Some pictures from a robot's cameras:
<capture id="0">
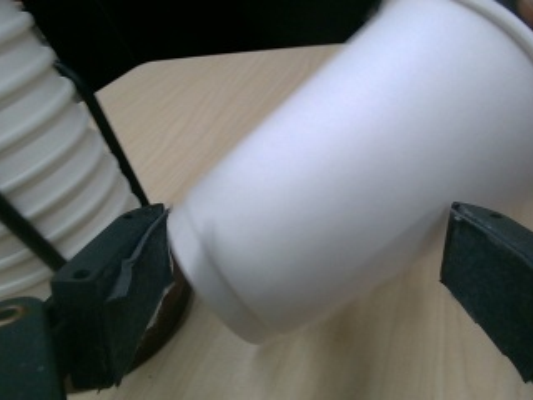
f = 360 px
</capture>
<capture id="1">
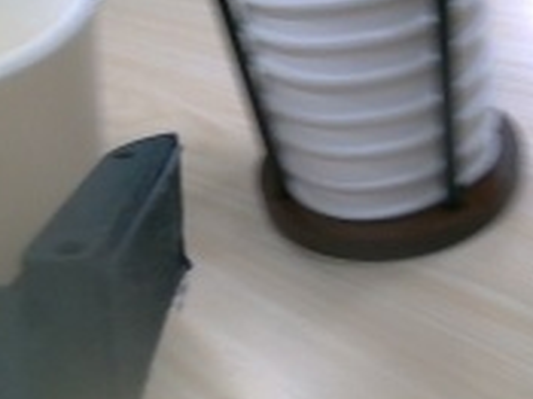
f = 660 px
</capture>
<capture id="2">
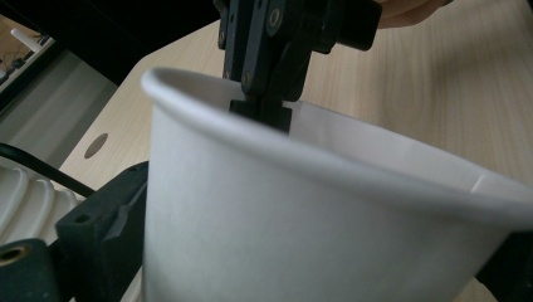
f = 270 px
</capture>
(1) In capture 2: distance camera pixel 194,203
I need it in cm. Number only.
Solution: 4.7
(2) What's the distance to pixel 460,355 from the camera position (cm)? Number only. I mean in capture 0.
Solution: 15.0
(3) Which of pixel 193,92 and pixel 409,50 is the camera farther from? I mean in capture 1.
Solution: pixel 193,92
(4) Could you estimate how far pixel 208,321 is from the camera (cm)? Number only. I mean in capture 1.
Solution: 23.0
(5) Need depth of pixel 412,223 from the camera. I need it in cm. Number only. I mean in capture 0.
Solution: 11.5
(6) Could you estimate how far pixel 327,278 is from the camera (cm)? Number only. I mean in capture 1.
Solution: 23.2
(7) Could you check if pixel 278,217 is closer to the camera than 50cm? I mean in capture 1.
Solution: Yes.
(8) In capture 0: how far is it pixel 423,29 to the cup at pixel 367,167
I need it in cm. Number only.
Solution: 4.8
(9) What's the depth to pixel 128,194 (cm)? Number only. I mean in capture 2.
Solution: 7.1
